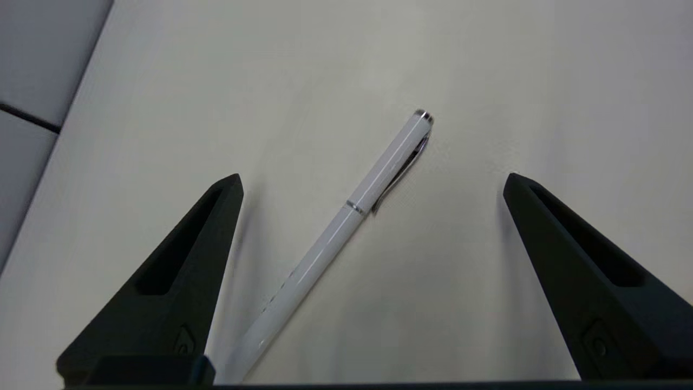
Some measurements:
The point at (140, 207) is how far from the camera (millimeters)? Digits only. 150
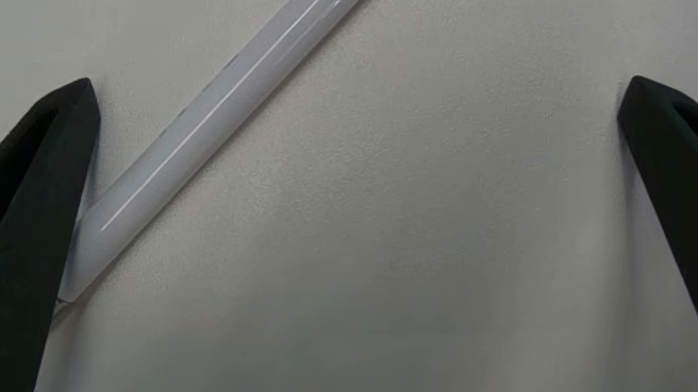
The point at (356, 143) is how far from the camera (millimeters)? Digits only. 124
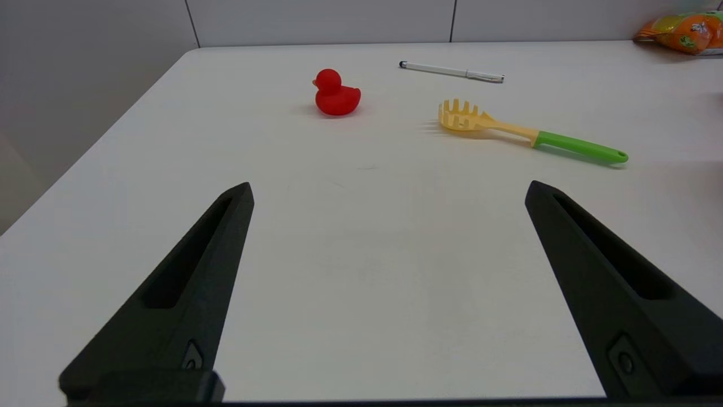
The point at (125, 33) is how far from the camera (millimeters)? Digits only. 556
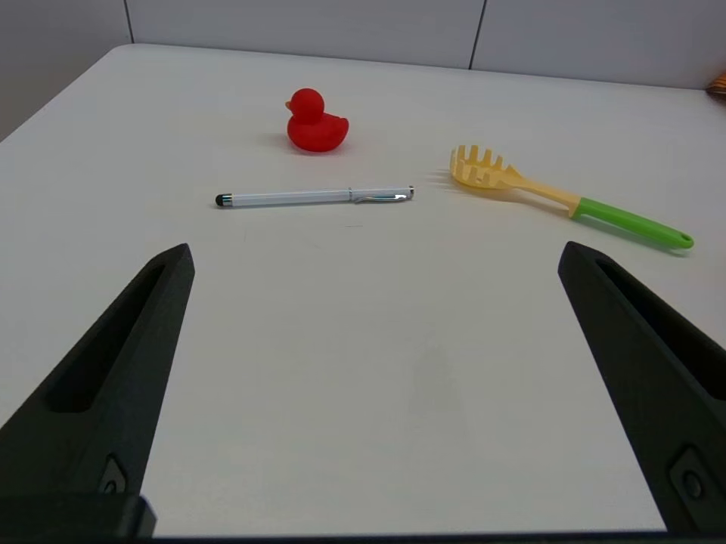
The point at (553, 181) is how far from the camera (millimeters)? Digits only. 403
